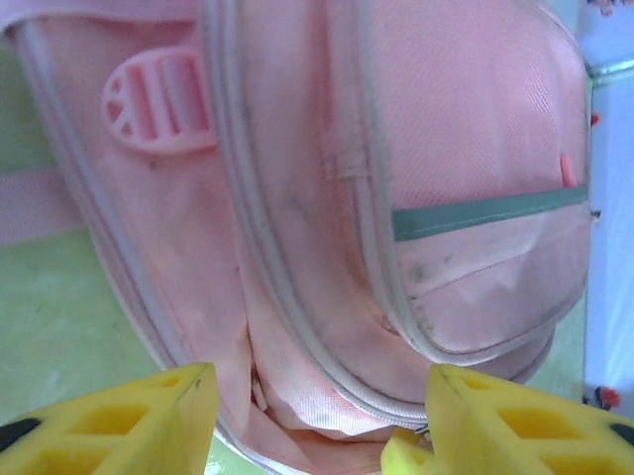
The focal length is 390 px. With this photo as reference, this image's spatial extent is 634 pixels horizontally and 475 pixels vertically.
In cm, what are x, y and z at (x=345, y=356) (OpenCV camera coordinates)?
(1.0, 4.4, 14.3)

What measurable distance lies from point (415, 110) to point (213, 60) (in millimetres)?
71

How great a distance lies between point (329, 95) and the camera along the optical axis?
0.130m

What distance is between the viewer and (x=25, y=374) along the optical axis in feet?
0.474

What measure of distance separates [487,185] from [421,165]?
36 millimetres

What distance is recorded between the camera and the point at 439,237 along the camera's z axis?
0.138 metres

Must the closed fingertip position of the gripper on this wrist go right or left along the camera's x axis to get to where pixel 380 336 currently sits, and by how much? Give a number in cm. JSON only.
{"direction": "right", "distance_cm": 2.3}

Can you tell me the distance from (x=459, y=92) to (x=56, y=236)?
165 millimetres

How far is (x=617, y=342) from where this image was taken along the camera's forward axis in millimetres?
616

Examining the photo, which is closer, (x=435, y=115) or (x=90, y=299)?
(x=435, y=115)

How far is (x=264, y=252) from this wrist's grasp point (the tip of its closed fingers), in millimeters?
52

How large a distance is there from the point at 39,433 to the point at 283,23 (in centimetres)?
12.7

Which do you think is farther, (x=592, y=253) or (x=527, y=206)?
(x=592, y=253)

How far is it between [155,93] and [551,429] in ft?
0.503

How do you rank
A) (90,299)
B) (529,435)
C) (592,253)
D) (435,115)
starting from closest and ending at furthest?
(529,435), (435,115), (90,299), (592,253)

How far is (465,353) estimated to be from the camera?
14.3 cm

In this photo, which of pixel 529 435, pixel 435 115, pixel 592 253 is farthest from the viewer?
pixel 592 253

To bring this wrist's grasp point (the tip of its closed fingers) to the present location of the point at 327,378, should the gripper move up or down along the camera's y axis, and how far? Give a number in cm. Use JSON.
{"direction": "down", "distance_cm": 2.2}

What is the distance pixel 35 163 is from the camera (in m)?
0.147

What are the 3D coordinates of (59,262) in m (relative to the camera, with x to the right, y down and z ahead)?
(-0.101, 0.010, 0.152)

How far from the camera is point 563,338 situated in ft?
1.766

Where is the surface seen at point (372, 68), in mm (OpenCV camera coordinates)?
(18, -55, 125)

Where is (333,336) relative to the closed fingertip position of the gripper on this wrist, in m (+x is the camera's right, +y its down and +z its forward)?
(0.005, 0.007, 0.047)

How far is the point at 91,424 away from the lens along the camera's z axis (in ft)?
0.223

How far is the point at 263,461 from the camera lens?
18.6 cm

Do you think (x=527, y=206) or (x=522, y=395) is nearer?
(x=522, y=395)

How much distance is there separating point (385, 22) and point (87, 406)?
0.436 ft
